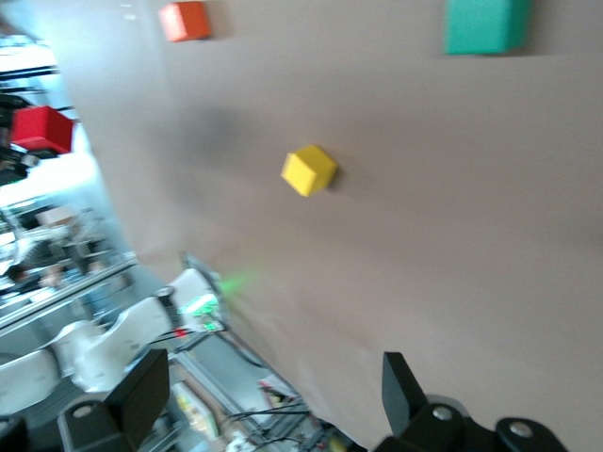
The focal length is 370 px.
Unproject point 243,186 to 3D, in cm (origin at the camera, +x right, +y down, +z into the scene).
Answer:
(-12.2, -8.2, 73.9)

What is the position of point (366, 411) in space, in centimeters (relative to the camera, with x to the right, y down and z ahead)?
(13.1, 38.9, 76.8)

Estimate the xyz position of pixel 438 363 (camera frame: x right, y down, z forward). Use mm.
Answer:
(208, 211, 560)

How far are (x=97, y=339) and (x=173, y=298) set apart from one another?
0.700 feet

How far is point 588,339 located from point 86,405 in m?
0.466

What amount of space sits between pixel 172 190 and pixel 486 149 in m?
0.826

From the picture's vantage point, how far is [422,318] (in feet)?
1.785

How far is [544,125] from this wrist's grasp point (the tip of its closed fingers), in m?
0.327

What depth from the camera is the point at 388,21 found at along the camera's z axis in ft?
1.294

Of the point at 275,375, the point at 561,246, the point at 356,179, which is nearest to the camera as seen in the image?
the point at 561,246

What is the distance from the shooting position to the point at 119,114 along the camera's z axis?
41.09 inches

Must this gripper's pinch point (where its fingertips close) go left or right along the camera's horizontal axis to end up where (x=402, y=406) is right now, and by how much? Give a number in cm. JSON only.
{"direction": "right", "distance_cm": 4.3}

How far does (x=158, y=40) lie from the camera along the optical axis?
73.0cm

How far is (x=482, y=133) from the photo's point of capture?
375 mm

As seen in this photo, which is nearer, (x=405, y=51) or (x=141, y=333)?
(x=405, y=51)

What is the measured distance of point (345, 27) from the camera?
0.434 m

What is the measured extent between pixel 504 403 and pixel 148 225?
3.809 ft

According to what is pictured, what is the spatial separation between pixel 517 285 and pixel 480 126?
18.8cm

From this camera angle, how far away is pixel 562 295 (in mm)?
386

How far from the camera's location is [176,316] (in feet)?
3.399

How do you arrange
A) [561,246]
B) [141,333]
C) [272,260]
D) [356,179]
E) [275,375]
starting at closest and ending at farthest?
[561,246]
[356,179]
[272,260]
[141,333]
[275,375]

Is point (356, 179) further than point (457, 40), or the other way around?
point (356, 179)

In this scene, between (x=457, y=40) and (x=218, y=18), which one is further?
(x=218, y=18)

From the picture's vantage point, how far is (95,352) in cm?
86.0

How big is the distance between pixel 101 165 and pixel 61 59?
36.8 centimetres

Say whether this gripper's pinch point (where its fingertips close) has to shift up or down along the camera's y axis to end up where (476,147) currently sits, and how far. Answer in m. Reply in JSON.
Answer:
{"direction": "up", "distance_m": 0.145}

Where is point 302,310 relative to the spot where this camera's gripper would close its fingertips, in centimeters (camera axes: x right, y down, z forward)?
(0.9, 11.6, 61.2)
